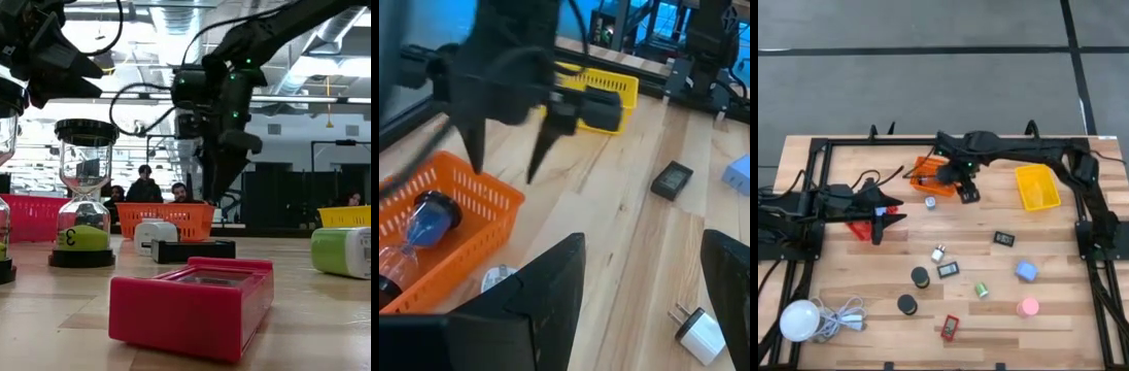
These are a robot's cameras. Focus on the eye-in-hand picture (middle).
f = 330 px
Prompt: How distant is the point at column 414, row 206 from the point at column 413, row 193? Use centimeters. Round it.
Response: 2cm

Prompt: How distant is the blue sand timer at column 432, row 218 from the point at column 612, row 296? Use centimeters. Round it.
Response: 18cm

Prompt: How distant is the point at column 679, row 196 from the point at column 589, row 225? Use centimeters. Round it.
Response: 13cm

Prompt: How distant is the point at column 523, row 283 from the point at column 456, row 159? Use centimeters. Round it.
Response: 30cm

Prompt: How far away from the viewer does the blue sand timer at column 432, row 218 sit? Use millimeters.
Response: 322mm

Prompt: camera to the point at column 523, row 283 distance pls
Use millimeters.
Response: 71mm

